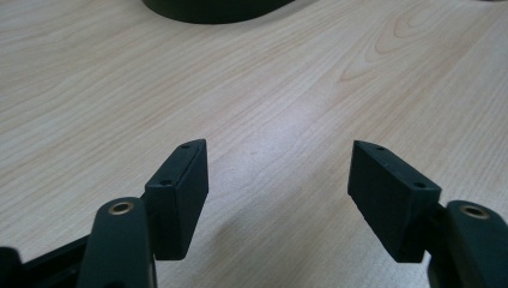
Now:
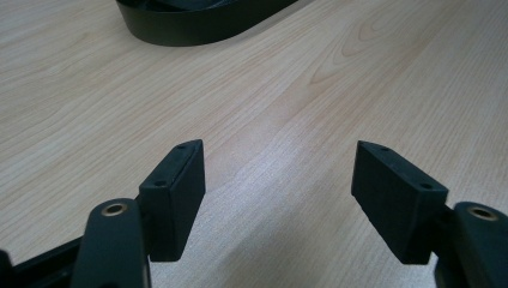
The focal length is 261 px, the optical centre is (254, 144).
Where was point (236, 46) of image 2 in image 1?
[259, 29]
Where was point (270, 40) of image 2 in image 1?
[296, 26]
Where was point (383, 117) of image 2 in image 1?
[420, 127]
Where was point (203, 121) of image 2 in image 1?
[220, 112]
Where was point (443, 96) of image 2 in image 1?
[486, 110]
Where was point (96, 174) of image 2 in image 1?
[98, 162]
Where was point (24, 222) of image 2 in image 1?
[15, 211]
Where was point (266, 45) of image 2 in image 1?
[292, 31]
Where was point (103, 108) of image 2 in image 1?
[109, 86]
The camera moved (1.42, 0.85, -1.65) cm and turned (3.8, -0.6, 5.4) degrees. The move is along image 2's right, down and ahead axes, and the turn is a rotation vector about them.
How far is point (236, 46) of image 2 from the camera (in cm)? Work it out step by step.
In image 1: (259, 29)
Lens distortion: small
Without the rotation = (259, 29) rotated by (-3.8, 0.6, -5.4) degrees = (252, 49)
Parallax in x = 252 - 236 = 16 px
Pixels from centre = 252 - 254 = -2 px
Depth = (focal length * move right - pixels from centre * move ahead) / parallax = (261 * 1.42 - (-2) * (-1.65)) / 16 = (370.62 - 3.3) / 16 = 367.32 / 16 = 23.0 cm
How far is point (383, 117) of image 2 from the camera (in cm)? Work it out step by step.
In image 1: (420, 127)
Lens distortion: small
Without the rotation = (420, 127) rotated by (-3.8, 0.6, -5.4) degrees = (422, 129)
Parallax in x = 422 - 383 = 39 px
Pixels from centre = 422 - 254 = 168 px
Depth = (focal length * move right - pixels from centre * move ahead) / parallax = (261 * 1.42 - 168 * (-1.65)) / 39 = (370.62 - (-277.2)) / 39 = 647.82 / 39 = 16.6 cm
